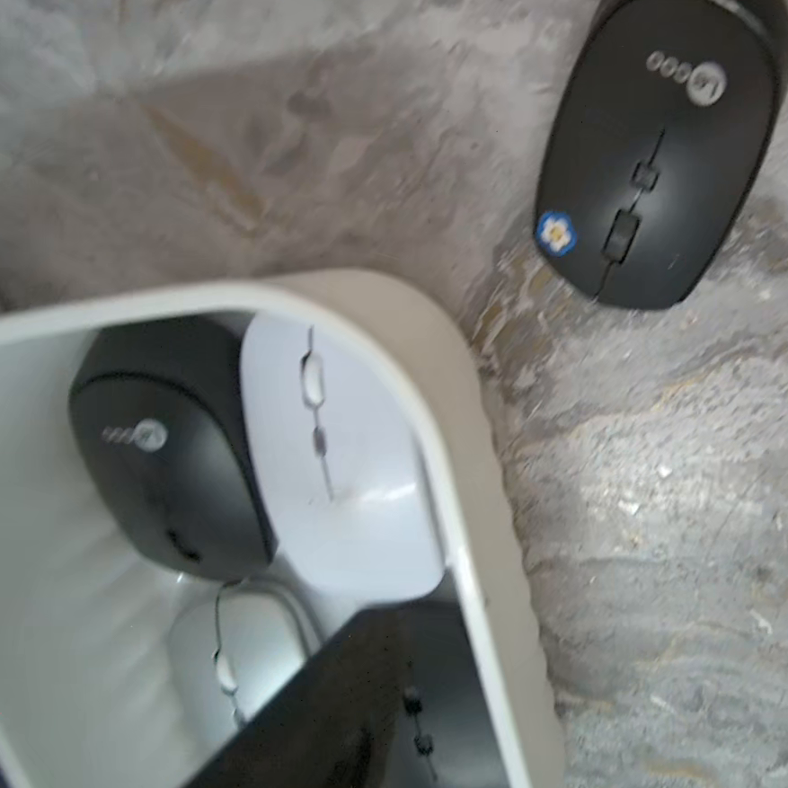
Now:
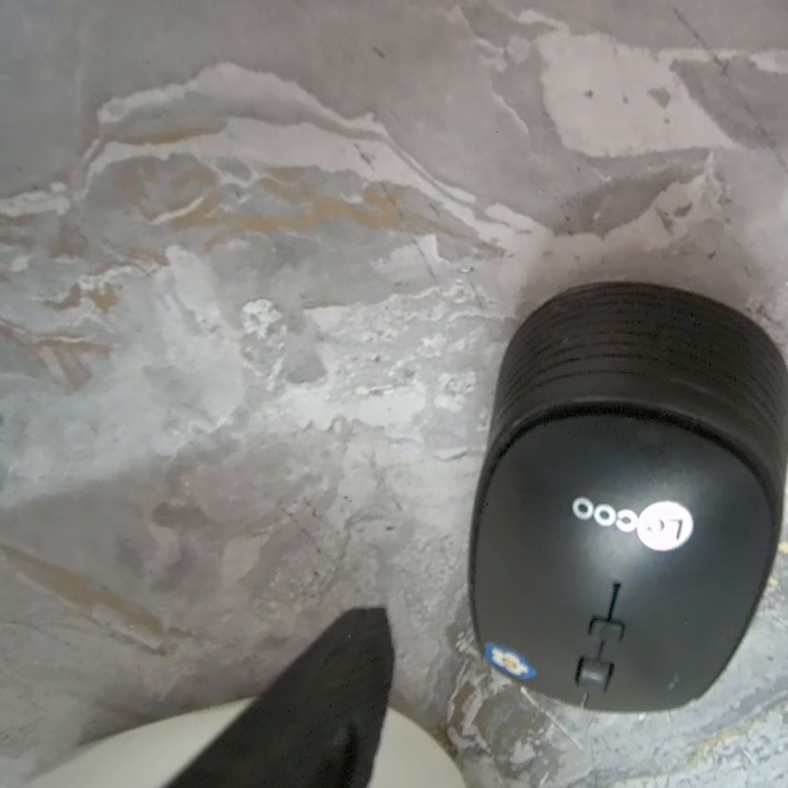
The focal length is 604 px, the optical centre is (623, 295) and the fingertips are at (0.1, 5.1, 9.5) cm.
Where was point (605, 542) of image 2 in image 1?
[661, 95]
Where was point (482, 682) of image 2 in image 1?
[510, 303]
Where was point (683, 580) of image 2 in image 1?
[708, 137]
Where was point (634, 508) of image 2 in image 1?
[690, 63]
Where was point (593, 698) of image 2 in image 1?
[607, 281]
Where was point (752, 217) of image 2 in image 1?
out of view
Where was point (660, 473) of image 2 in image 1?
[713, 39]
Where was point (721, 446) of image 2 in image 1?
[754, 37]
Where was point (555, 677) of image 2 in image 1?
[589, 242]
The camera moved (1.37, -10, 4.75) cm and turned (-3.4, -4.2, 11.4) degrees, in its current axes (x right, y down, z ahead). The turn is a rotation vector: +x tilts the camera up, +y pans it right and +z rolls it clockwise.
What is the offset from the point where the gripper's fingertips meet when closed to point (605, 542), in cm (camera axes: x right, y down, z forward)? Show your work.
Same point in image 1: (661, 95)
Lens distortion: small
With the camera's turn undone = (661, 95) rotated by (3.4, 4.2, -11.4) degrees = (662, 45)
Parallax in y = 45 - 542 = -497 px
Pixels from centre = 45 - 295 = -250 px
Depth = (focal length * move down - pixels from centre * move ahead) / parallax = (604 * (-10) - (-250) * 4.75) / (-497) = (-6040 - (-1187.5)) / (-497) = -4852.5 / (-497) = 9.8 cm
Right of the camera ~ -0.3 cm
Down from the camera ~ 3.7 cm
From the fingertips = (right, down, depth) - fingertips = (-0.3, 3.7, 9.8) - (0.1, 5.1, 9.5) = (-0.4, -1.4, 0.3) cm
Would closing now pinch that exact spot? maybe
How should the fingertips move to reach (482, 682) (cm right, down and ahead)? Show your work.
Same point in image 1: (510, 303)
Lens distortion: small
With the camera's turn undone = (510, 303) rotated by (3.4, 4.2, -11.4) degrees = (555, 285)
Parallax in y = 285 - 682 = -397 px
Pixels from centre = 285 - 295 = -10 px
Depth = (focal length * move down - pixels from centre * move ahead) / parallax = (604 * (-10) - (-10) * 4.75) / (-397) = (-6040 - (-47.5)) / (-397) = -5992.5 / (-397) = 15.1 cm
Right of the camera ~ -3.5 cm
Down from the camera ~ 9.0 cm
From the fingertips = (right, down, depth) - fingertips = (-3.5, 9.0, 15.1) - (0.1, 5.1, 9.5) = (-3.6, 3.9, 5.6) cm
Would closing now pinch that exact spot? no
